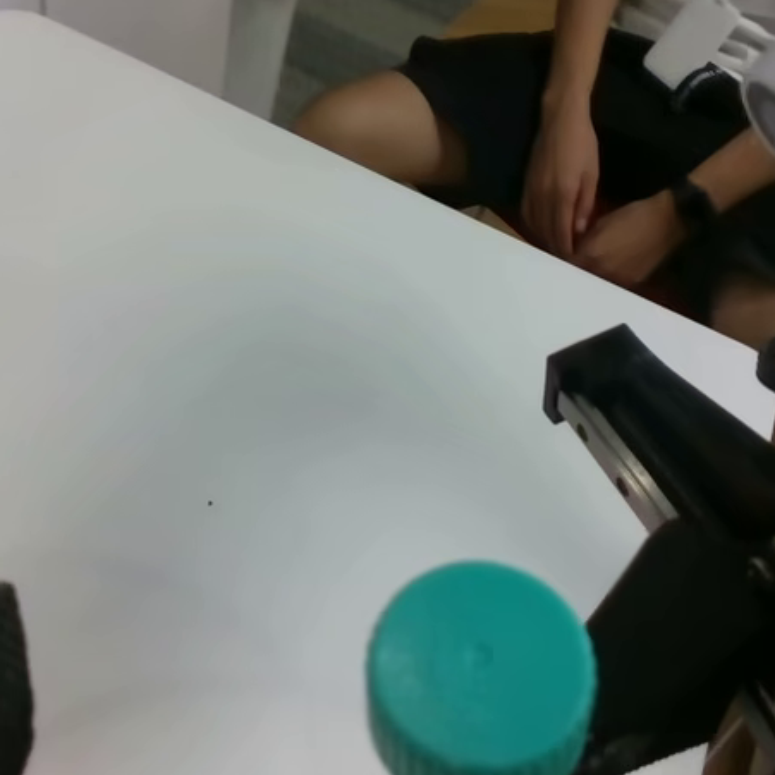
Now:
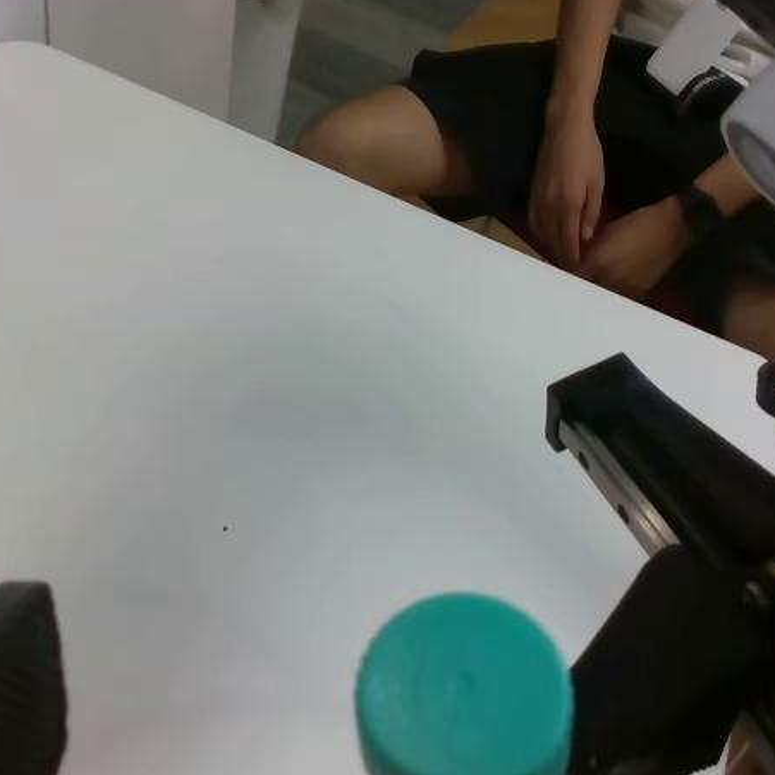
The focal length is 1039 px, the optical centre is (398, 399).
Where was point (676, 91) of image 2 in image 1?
[672, 86]
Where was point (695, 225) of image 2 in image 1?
[687, 220]
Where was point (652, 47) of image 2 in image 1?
[649, 41]
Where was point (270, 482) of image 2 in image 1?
[261, 459]
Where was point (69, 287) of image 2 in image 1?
[62, 259]
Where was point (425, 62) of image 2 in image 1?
[422, 49]
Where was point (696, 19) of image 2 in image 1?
[695, 14]
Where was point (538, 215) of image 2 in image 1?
[532, 206]
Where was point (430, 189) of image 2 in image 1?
[425, 177]
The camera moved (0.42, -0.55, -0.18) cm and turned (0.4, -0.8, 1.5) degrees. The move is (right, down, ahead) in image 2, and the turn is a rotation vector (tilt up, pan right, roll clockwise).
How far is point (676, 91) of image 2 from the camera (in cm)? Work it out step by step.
Same point in image 1: (672, 86)
Lens distortion: small
Corrected for the turn = (672, 86) rotated by (-0.4, 0.8, -1.5) degrees = (679, 85)
Disparity in y = 85 - 91 = -6 px, too small to triangulate
Estimated depth: about 118.6 cm
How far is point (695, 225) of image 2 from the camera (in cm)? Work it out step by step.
Same point in image 1: (687, 220)
Lens distortion: small
Corrected for the turn = (687, 220) rotated by (-0.4, 0.8, -1.5) degrees = (698, 219)
Disparity in y = 219 - 225 = -6 px, too small to triangulate
Estimated depth: about 110.7 cm
